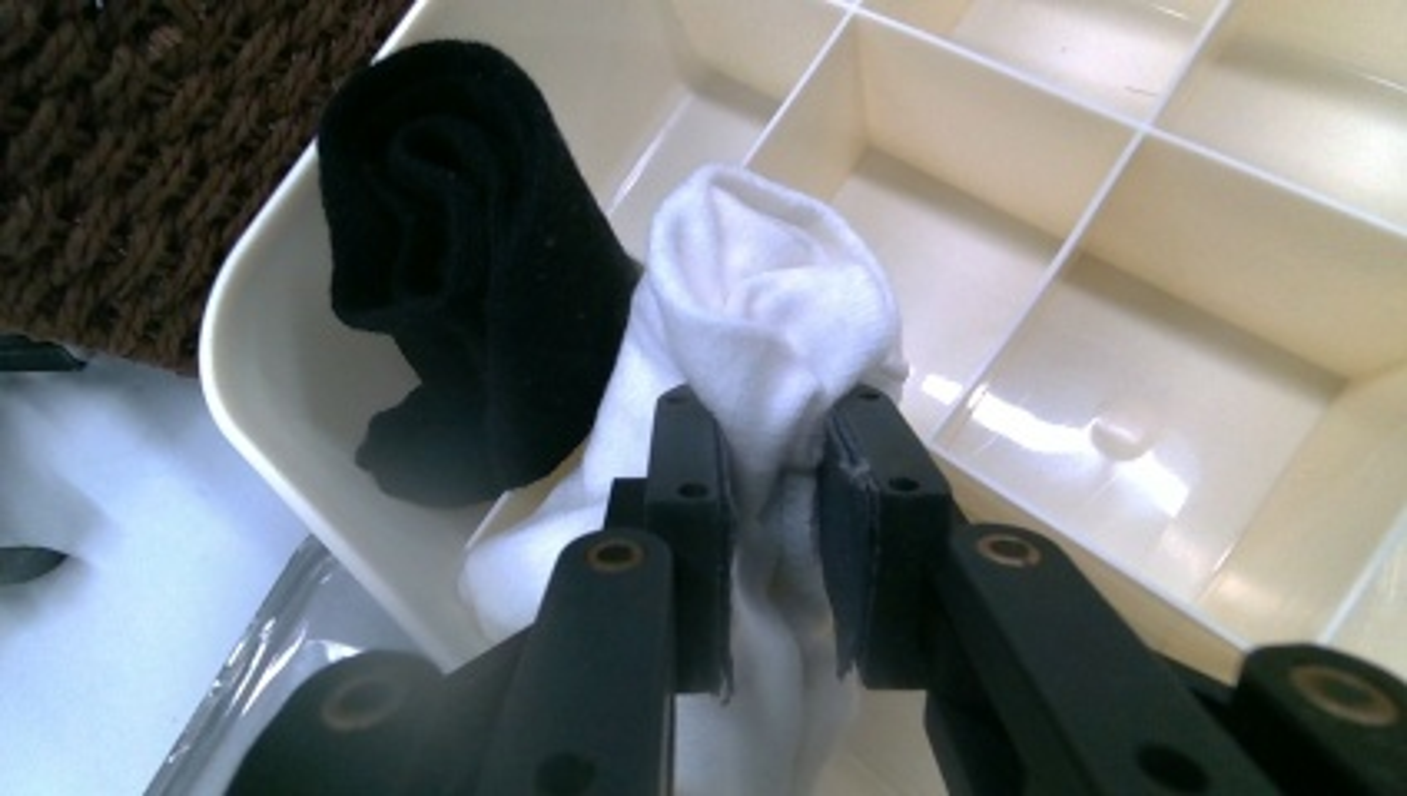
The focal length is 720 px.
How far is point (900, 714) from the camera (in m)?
0.152
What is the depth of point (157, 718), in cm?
20.7
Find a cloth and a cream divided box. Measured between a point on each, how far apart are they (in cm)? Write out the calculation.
Cloth: at (486, 273), depth ≈ 11.8 cm
Cream divided box: at (1110, 167), depth ≈ 13.0 cm
Difference in the image plane ≈ 11.1 cm
Depth difference = 13.0 - 11.8 = 1.2 cm
Straight-line distance = √(difference in the image plane² + depth difference²) = √(11.1² + 1.2²) = 11.2 cm
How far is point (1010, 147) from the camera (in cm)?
14.4
